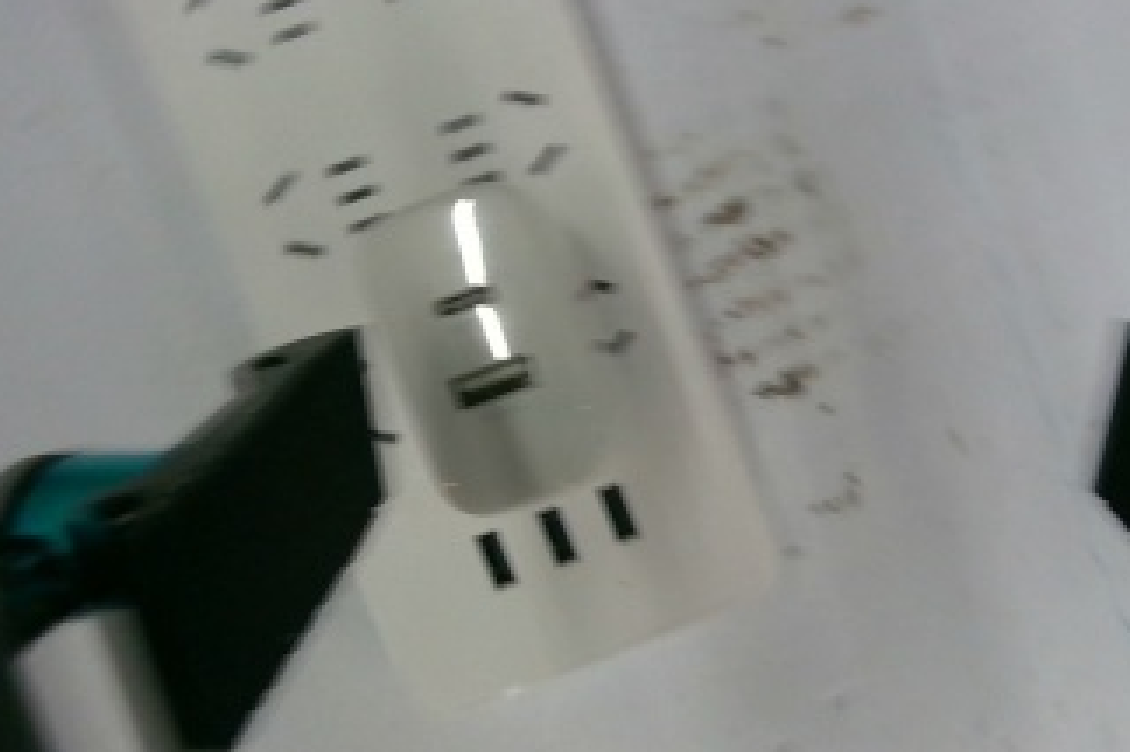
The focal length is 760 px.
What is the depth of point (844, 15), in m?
0.192
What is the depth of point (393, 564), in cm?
16.1
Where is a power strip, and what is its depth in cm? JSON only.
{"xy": [369, 68], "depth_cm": 15.8}
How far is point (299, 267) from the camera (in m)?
0.158
